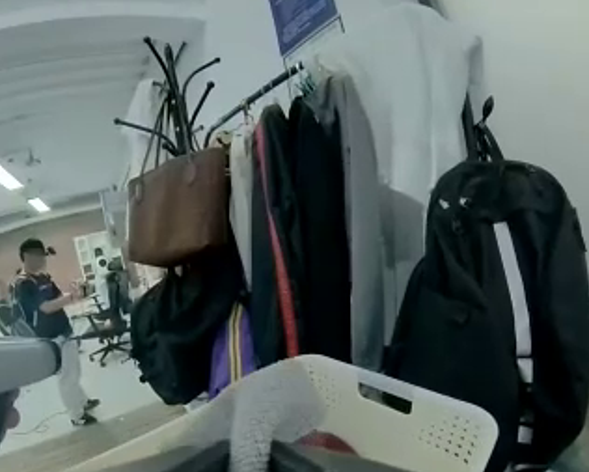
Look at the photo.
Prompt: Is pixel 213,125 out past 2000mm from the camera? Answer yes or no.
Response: No

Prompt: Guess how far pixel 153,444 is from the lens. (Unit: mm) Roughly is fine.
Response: Around 206mm

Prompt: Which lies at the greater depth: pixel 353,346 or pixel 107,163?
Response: Pixel 107,163

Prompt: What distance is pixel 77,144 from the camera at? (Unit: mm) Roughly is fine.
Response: Around 2836mm

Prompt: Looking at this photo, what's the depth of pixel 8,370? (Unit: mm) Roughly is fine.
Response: Around 93mm

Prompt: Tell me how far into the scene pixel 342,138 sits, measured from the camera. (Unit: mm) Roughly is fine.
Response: Around 622mm

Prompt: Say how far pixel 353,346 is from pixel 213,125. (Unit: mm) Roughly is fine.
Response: Around 1023mm

